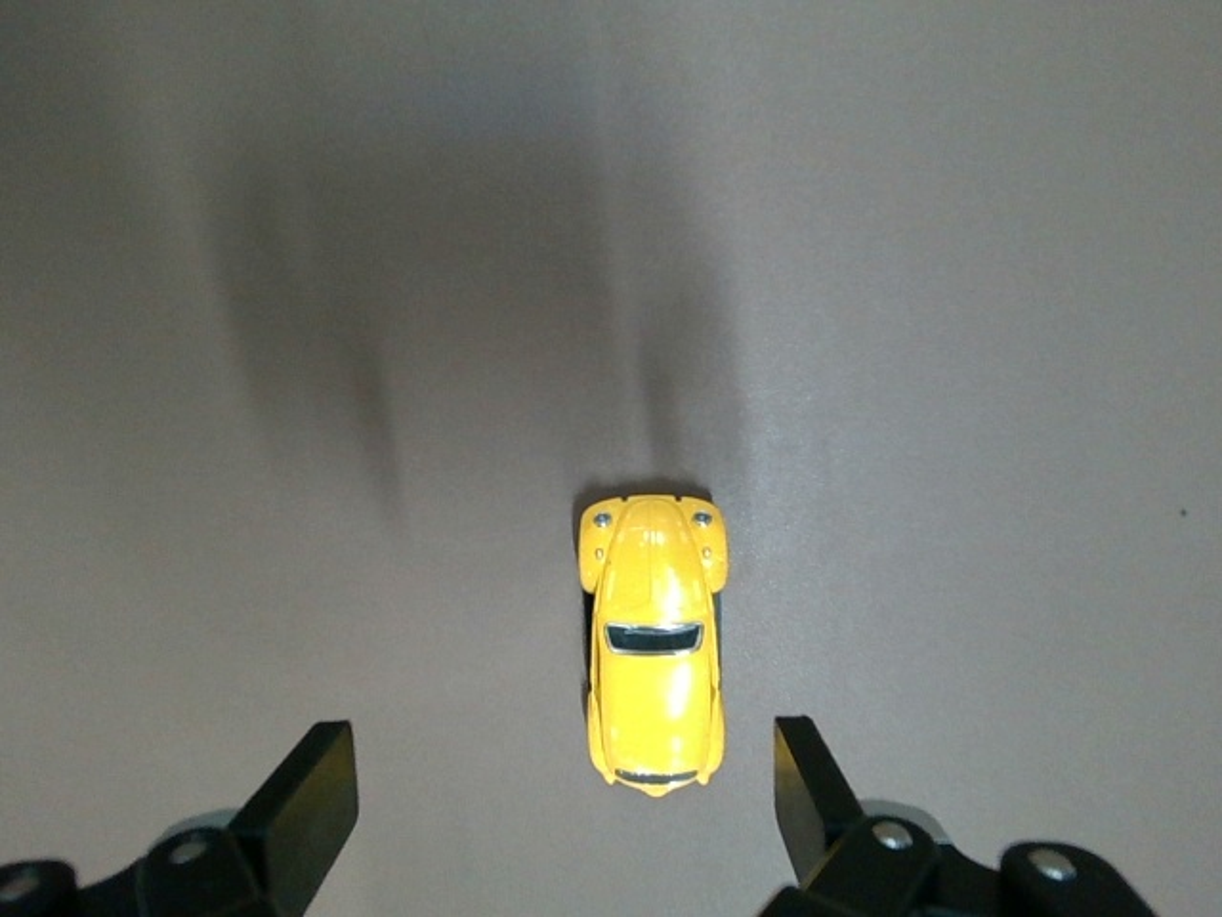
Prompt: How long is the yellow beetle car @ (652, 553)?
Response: 9.6 centimeters

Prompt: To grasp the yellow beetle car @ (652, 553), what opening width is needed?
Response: 3.8 centimeters

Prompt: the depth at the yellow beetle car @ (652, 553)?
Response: 21.3 centimeters

